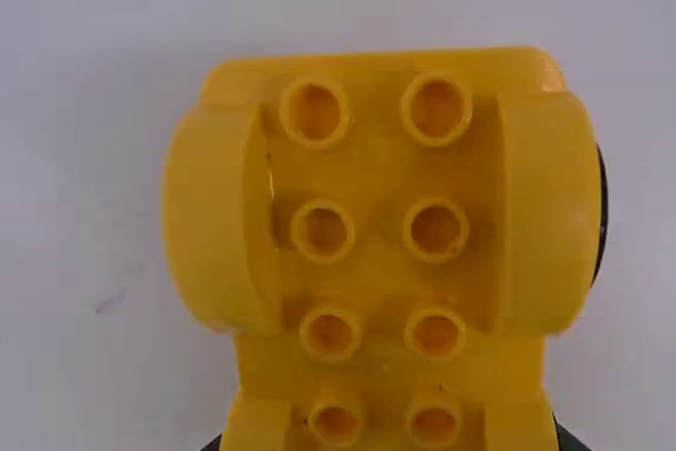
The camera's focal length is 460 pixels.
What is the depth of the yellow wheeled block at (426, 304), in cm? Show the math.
Physical size: about 5.6 cm
Endpoints: (185, 304), (582, 304)
Size in pixels = 582 - 185 = 397 px
Distance from the camera = focal length * physical size / size in pixels = 460 * 5.6 / 397 = 6.5 cm
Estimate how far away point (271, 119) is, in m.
0.07
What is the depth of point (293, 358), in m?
0.08
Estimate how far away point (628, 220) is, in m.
0.12
